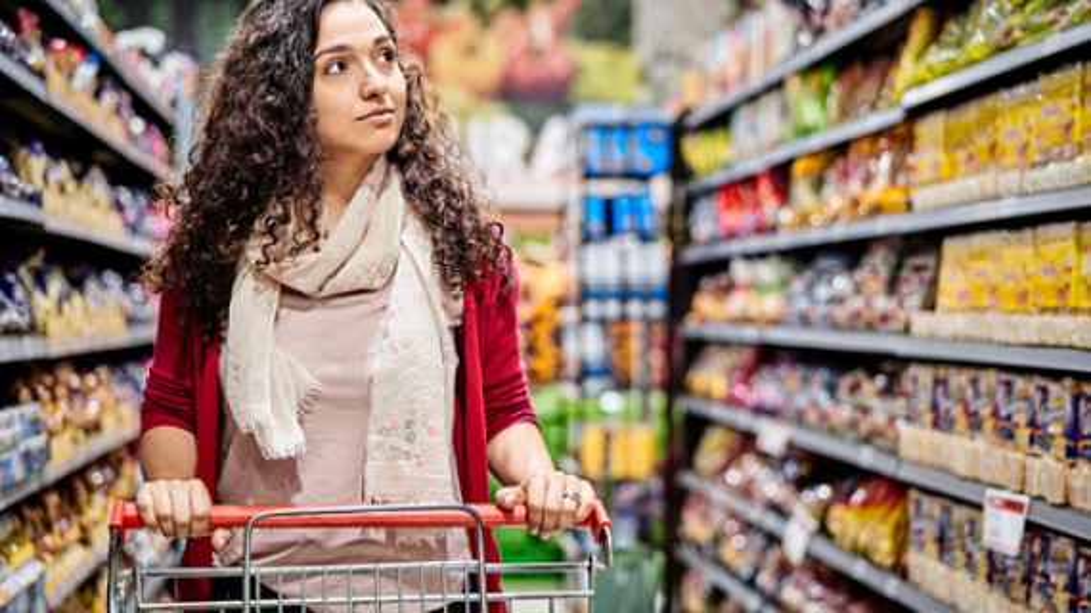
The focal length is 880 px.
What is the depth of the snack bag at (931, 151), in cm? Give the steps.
Edges: (932, 112), (931, 182)
Physical size ≈ 19.1 cm
Apparent size = √((932 − 931)² + (182 − 112)²) = 70 px
Distance from the camera = focal length × physical size ÷ apparent size = 880 × 19.1 ÷ 70 = 240.1 cm
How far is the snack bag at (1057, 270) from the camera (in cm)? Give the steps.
Edges: (1056, 222), (1051, 309)
Physical size ≈ 19.4 cm
Apparent size = √((1056 − 1051)² + (309 − 222)²) = 87 px
Distance from the camera = focal length × physical size ÷ apparent size = 880 × 19.4 ÷ 87 = 196.2 cm
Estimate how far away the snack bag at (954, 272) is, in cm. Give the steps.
Edges: (952, 236), (952, 309)
Physical size ≈ 19.5 cm
Apparent size = 309 − 236 = 73 px
Distance from the camera = focal length × physical size ÷ apparent size = 880 × 19.5 ÷ 73 = 235.1 cm
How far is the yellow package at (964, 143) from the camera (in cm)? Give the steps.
Edges: (963, 103), (961, 175)
Physical size ≈ 19.0 cm
Apparent size = √((963 − 961)² + (175 − 103)²) = 72 px
Distance from the camera = focal length × physical size ÷ apparent size = 880 × 19.0 ÷ 72 = 232.2 cm
